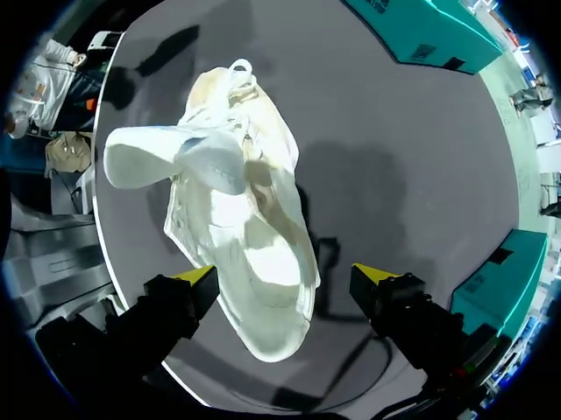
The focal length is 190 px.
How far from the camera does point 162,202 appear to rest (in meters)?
0.221

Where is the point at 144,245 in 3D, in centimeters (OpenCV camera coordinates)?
(-22.1, 6.9, 22.6)

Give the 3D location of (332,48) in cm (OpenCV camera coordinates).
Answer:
(7.2, -23.1, 20.3)

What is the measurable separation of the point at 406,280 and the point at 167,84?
37.7 cm

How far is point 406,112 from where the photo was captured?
19.7cm

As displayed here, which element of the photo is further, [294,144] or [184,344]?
[184,344]

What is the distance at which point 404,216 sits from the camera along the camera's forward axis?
19.9 cm

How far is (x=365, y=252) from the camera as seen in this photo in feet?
0.667

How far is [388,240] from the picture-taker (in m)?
0.201

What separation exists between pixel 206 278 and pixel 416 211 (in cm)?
24.2

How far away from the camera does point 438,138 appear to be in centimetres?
19.3

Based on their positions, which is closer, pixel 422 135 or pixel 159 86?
pixel 422 135

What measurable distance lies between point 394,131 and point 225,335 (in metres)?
0.376

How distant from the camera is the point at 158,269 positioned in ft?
0.736

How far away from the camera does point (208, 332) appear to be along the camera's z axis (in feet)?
0.723

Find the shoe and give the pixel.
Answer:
[237, 220]

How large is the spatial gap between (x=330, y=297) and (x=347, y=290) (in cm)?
2.4
